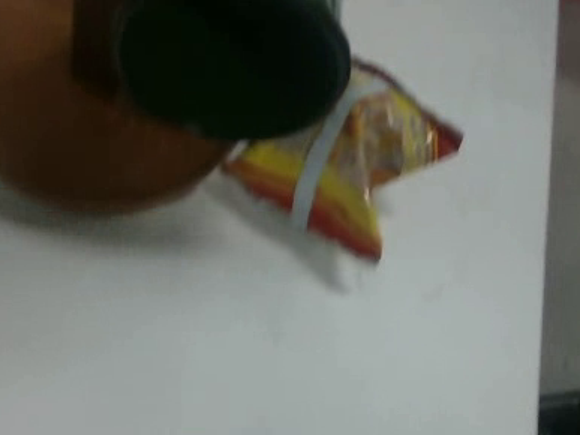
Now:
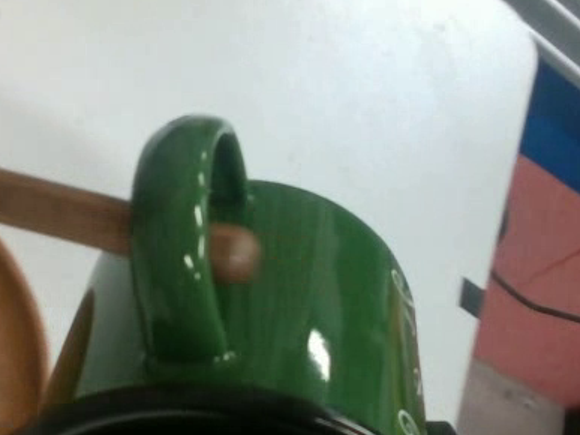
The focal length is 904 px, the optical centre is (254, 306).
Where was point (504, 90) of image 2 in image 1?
out of view
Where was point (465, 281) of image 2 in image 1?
out of view
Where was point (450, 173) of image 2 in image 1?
out of view
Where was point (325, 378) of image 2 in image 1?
out of view
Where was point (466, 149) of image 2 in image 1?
out of view
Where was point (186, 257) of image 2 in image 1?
out of view
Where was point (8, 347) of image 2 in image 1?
hidden
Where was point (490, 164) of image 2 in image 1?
out of view
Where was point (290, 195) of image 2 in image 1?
out of view
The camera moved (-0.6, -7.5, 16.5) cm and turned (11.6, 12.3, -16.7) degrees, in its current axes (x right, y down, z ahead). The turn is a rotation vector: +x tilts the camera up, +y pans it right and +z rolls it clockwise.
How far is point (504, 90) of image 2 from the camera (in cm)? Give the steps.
In image 1: out of view, so can't triangulate
Estimated depth ≈ 50.9 cm
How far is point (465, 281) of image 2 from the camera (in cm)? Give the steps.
In image 1: out of view, so can't triangulate
Estimated depth ≈ 43.6 cm
